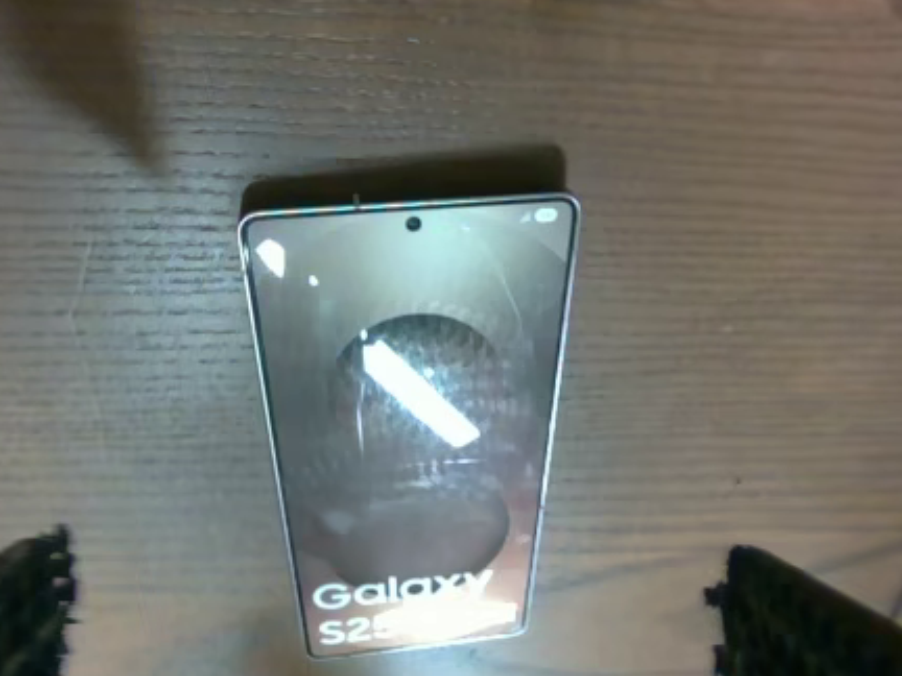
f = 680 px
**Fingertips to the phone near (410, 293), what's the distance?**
~0.080 m

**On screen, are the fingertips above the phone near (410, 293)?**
no

